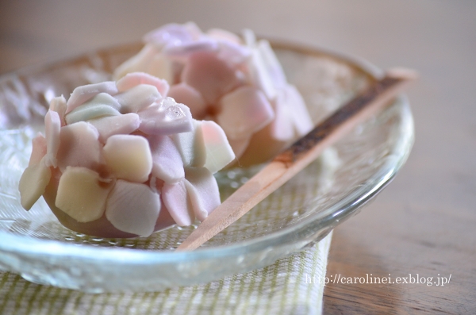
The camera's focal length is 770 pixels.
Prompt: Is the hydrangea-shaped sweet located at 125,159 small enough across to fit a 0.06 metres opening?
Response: yep

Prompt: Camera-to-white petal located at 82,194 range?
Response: ~0.169 metres

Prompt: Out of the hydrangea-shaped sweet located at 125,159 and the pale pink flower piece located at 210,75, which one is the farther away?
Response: the pale pink flower piece

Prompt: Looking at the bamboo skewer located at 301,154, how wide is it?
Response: ~0.006 metres

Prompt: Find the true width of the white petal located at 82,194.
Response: ~0.013 metres

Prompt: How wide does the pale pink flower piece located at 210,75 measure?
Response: ~0.016 metres

